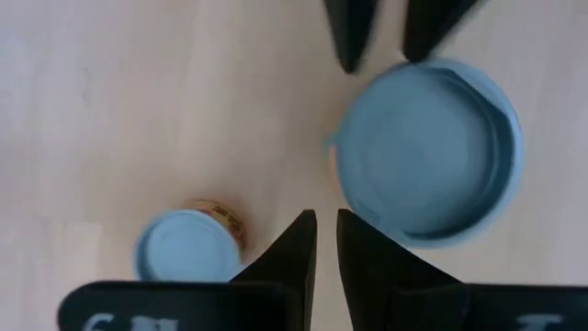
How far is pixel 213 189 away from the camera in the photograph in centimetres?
20.5

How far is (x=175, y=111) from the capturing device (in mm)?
201

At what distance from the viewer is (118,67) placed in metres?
0.198

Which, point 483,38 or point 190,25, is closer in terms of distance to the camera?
point 483,38

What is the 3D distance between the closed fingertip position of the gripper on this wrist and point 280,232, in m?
0.103

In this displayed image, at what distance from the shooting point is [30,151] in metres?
0.202

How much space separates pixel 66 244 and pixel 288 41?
0.209m

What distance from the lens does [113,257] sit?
20.9 cm

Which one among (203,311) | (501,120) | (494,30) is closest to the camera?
(203,311)

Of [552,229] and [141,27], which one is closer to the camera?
[552,229]

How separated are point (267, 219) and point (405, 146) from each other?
0.411ft

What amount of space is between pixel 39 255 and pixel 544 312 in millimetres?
276

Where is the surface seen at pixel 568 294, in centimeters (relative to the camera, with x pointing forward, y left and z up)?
(3.5, -3.2, -1.5)

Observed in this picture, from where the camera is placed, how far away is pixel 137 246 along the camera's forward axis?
175mm

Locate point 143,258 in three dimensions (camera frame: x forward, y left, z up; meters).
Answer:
(0.179, 0.093, -0.055)

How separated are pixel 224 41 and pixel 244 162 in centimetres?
8.1

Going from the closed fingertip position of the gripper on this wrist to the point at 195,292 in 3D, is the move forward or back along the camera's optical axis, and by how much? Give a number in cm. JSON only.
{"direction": "back", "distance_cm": 7.5}

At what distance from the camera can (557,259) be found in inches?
6.39

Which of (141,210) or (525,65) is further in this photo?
(141,210)

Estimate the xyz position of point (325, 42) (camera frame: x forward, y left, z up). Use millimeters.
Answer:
(198, -19, 84)

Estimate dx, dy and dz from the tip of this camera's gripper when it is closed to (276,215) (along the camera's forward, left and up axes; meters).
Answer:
(0.097, 0.024, -0.013)

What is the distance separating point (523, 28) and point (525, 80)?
27 millimetres

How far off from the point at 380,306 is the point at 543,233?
0.152 metres

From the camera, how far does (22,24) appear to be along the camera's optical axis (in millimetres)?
195

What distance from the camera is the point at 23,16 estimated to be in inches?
7.67

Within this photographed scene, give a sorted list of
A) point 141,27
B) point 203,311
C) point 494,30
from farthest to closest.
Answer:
point 141,27
point 494,30
point 203,311

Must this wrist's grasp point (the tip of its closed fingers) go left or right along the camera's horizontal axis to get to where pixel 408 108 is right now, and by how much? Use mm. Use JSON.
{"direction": "right", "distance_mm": 29}
